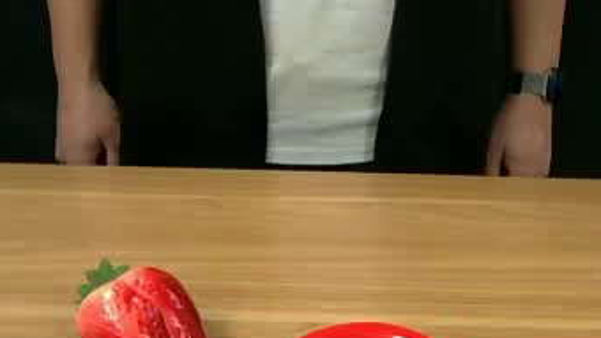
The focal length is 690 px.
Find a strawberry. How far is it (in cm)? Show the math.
Pixel: (138, 317)
Edge pixels: (76, 316), (203, 335)
Apparent size = √((203 - 76)² + (335 - 316)²) = 128 px
Physical size ≈ 6.9 cm
Distance from the camera = focal length · physical size / apparent size = 690 · 6.9 / 128 = 37.2 cm
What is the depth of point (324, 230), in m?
0.537
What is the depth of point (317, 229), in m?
0.537
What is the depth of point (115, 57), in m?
0.683
